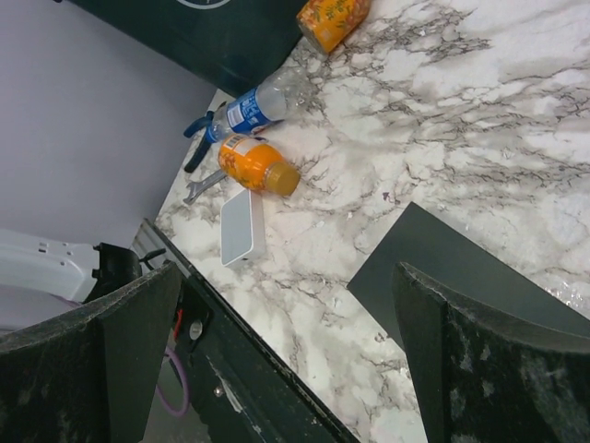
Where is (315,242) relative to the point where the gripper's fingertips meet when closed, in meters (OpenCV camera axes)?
(0.026, 0.001, 0.270)

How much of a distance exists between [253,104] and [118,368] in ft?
1.51

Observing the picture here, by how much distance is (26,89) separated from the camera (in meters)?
0.60

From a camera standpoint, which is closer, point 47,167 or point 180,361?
point 180,361

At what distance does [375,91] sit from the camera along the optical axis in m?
0.43

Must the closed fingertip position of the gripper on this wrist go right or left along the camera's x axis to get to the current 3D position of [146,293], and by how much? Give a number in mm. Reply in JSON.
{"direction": "left", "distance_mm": 44}

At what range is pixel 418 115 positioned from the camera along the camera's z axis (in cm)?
37.3

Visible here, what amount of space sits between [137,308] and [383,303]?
23.4 cm

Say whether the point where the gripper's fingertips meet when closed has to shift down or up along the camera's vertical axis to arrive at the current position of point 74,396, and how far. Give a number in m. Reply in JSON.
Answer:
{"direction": "down", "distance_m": 0.019}

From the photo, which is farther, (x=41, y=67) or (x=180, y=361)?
(x=41, y=67)

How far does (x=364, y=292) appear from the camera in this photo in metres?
0.32

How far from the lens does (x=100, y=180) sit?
71.5cm

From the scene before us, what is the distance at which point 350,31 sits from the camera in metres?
0.50

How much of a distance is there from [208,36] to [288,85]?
0.15m

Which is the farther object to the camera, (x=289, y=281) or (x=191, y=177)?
(x=191, y=177)

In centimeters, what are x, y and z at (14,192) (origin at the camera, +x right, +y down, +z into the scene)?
(-51.0, -5.7, 64.2)

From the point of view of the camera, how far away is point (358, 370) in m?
0.33

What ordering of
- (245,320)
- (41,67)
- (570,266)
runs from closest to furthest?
(570,266), (245,320), (41,67)

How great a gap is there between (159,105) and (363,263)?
1.888 ft

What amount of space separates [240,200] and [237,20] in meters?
0.26

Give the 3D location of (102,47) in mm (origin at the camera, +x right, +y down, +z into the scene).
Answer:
(-352, -318, 644)

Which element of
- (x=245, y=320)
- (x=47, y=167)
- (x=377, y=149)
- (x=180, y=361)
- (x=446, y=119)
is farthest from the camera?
(x=47, y=167)

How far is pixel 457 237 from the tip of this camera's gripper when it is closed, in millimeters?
185

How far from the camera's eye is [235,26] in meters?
0.52

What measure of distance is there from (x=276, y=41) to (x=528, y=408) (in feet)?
1.95

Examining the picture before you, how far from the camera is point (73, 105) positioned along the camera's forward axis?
647 millimetres

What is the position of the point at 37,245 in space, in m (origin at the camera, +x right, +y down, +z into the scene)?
(-0.313, 0.025, 0.428)
